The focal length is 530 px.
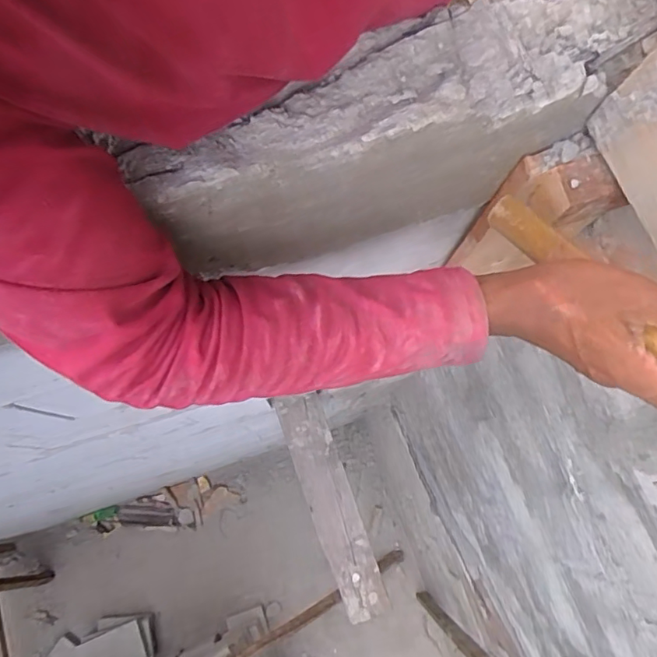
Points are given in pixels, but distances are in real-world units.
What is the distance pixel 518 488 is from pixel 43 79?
3.970 feet

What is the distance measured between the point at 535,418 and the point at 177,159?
0.866 m

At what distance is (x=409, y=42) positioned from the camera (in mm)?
367

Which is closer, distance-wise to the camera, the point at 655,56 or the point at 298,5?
the point at 298,5

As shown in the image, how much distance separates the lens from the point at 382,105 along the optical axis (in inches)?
14.32

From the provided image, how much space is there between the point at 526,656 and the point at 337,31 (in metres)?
1.859

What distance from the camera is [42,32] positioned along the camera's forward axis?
7.60 inches

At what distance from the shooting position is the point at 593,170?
16.58 inches

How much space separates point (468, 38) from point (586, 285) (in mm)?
191

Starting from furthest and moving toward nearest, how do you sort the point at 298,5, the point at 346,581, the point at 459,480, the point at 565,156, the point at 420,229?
the point at 459,480 → the point at 346,581 → the point at 420,229 → the point at 565,156 → the point at 298,5

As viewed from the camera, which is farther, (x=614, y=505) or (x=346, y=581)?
(x=346, y=581)

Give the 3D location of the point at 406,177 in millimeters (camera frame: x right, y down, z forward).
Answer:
(60, -116, 408)

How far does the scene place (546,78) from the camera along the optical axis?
37.0 cm

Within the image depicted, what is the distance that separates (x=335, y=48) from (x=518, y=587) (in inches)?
60.67

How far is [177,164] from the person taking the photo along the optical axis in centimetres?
33.8

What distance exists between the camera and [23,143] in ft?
0.723

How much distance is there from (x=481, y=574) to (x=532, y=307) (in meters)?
1.728

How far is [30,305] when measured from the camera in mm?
270

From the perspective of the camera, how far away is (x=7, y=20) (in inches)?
7.30

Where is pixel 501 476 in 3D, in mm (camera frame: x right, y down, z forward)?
(411, 352, 1261)

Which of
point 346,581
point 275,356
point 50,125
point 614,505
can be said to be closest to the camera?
point 50,125

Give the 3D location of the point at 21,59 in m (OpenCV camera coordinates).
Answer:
(-0.113, -0.099, 0.195)

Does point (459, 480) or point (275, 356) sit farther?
point (459, 480)
